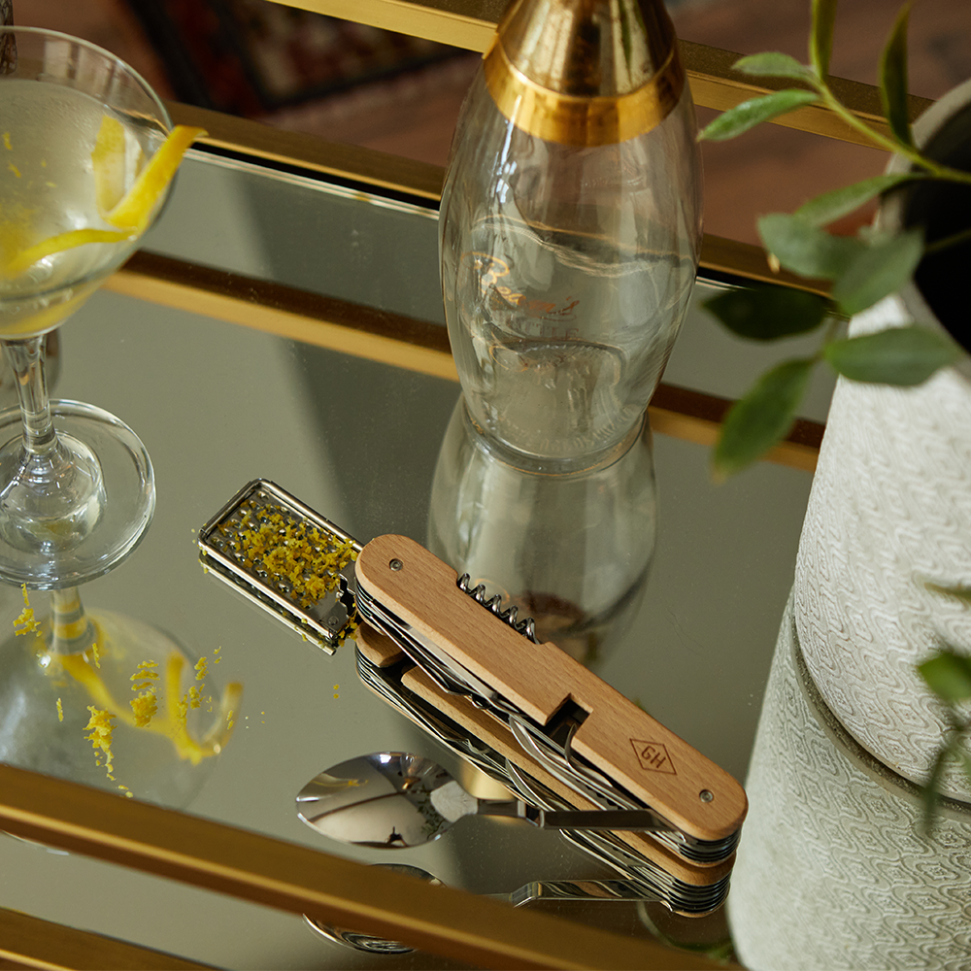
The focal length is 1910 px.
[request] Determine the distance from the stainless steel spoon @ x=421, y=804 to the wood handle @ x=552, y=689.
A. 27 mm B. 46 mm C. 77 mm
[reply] B
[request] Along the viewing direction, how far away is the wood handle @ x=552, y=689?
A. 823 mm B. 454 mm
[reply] B
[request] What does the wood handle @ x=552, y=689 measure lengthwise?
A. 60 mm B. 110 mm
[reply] B
